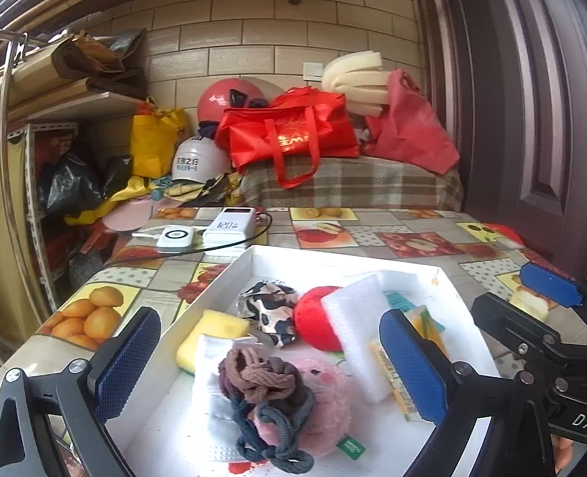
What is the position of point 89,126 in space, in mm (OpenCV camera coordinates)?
(-868, -492, 821)

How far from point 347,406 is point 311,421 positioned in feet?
0.091

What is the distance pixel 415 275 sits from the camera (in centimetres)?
27.4

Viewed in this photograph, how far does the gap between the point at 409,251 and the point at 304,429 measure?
0.385 meters

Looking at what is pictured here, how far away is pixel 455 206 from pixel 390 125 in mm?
344

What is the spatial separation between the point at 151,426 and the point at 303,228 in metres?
0.441

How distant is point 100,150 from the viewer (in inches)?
34.33

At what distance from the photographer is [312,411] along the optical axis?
0.120m

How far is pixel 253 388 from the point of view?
0.353 feet

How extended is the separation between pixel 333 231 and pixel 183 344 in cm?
38.6

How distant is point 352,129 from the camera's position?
0.752 m

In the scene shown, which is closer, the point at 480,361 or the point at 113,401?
the point at 113,401

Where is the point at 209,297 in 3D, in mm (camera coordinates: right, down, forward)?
(-77, 56, 235)

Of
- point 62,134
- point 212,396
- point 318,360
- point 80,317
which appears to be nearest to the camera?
point 212,396

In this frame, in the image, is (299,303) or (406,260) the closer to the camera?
(299,303)

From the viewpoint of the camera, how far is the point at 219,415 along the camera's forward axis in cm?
11.8

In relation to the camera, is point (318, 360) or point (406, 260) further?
point (406, 260)

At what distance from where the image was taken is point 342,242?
18.42 inches

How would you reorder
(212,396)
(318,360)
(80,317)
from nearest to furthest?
(212,396), (318,360), (80,317)

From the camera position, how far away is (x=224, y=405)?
12.3 cm

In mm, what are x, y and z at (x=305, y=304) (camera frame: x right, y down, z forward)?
(11, 54, 215)

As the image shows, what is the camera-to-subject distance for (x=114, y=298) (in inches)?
10.01

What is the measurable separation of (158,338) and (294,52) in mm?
1136
